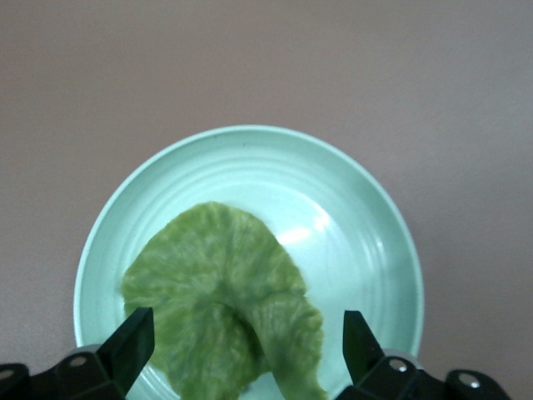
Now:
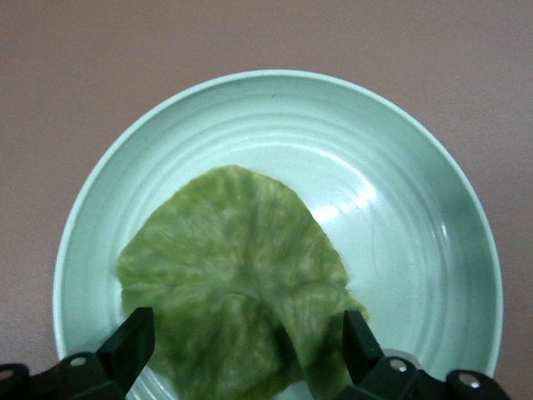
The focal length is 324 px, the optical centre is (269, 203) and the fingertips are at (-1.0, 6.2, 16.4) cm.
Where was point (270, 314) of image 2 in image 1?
[243, 318]
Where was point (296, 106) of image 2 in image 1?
[263, 152]
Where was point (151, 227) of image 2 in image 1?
[148, 251]
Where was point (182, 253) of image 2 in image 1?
[173, 272]
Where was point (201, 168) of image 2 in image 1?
[188, 203]
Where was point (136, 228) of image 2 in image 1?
[137, 253]
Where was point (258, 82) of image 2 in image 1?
[231, 135]
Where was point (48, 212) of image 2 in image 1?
[63, 241]
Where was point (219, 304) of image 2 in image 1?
[203, 312]
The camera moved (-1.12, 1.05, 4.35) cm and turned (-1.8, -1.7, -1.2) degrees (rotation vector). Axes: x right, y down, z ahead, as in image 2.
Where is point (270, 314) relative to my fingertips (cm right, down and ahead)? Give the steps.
Same point in image 1: (243, 318)
Lens distortion: small
With the camera's turn undone = (243, 318) rotated by (1.8, 1.7, 1.2) degrees = (251, 306)
Shift in x = 251 - 270 = -19 px
Pixels from centre = 251 - 269 = -18 px
Depth = (focal length * move right - pixels from centre * move ahead) / shift = (324 * (-1.12) - (-18) * 4.35) / (-19) = (-362.88 - (-78.3)) / (-19) = -284.58 / (-19) = 15.0 cm
Right of the camera = (x - centre x) * depth / focal length = (270 - 269) * 15.0 / 324 = 0.0 cm
Down from the camera = (y - centre y) * depth / focal length = (314 - 203) * 15.0 / 324 = 5.1 cm
From the fingertips = (right, down, depth) - fingertips = (0.0, 5.1, 15.0) - (-1.0, 6.2, 16.4) = (1.0, -1.1, -1.4) cm
Would closing now pinch that exact spot? maybe
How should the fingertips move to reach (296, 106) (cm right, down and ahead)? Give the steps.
Same point in image 1: (263, 152)
Lens distortion: small
With the camera's turn undone = (263, 152) rotated by (1.8, 1.7, 1.2) degrees = (274, 142)
Shift in y = 142 - 106 = 36 px
Pixels from centre = 142 - 203 = -61 px
Depth = (focal length * move down - pixels from centre * move ahead) / shift = (324 * 1.05 - (-61) * 4.35) / 36 = (340.2 - (-265.35)) / 36 = 605.55 / 36 = 16.8 cm
Right of the camera = (x - centre x) * depth / focal length = (296 - 269) * 16.8 / 324 = 1.4 cm
Down from the camera = (y - centre y) * depth / focal length = (106 - 203) * 16.8 / 324 = -5.0 cm
From the fingertips = (right, down, depth) - fingertips = (1.4, -5.0, 16.8) - (-1.0, 6.2, 16.4) = (2.4, -11.2, 0.4) cm
Would closing now pinch that exact spot? no
